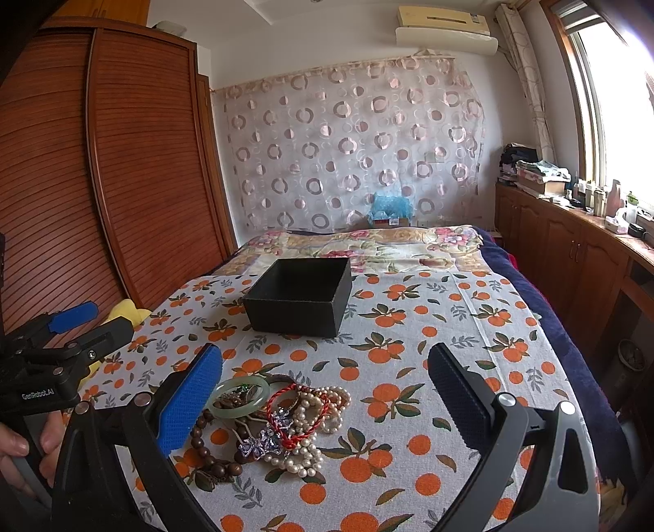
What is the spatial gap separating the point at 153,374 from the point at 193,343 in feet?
0.27

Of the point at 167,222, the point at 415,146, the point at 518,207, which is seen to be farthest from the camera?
the point at 415,146

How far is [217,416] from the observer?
0.20m

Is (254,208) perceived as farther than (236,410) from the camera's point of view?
Yes

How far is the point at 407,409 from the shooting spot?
0.21 metres

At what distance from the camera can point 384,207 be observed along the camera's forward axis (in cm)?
202.1

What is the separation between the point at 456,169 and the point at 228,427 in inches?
86.51

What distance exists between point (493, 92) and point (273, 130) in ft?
6.50

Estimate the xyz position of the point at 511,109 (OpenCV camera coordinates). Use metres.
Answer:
(1.604, -1.436, 1.347)

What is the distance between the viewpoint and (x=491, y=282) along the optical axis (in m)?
0.37

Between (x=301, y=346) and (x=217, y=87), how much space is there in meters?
2.60

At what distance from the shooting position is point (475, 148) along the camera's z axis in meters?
1.62

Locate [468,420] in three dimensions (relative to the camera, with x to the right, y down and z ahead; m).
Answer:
(0.047, 0.048, 0.063)

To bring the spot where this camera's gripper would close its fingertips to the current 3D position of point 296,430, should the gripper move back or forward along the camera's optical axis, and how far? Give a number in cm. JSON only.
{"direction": "forward", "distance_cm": 6.5}

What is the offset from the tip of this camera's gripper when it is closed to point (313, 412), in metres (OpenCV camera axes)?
(-0.013, 0.093, 0.086)

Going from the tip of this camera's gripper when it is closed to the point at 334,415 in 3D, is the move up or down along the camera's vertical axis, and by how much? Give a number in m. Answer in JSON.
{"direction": "down", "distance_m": 0.096}

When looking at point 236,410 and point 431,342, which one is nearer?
point 236,410

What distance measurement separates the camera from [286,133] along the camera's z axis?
190.3 centimetres

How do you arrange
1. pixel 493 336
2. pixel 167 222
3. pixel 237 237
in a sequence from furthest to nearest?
pixel 237 237
pixel 167 222
pixel 493 336

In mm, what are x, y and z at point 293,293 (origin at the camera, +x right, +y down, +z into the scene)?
(-56, 30, 429)

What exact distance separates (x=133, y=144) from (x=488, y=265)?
5.389ft

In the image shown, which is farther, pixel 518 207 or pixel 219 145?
pixel 219 145

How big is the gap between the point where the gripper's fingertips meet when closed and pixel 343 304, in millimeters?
228

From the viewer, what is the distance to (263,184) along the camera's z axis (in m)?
2.16

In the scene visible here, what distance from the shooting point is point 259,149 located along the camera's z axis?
2002 millimetres

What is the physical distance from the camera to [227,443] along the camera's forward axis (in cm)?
19.2

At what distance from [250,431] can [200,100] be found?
157.2 centimetres
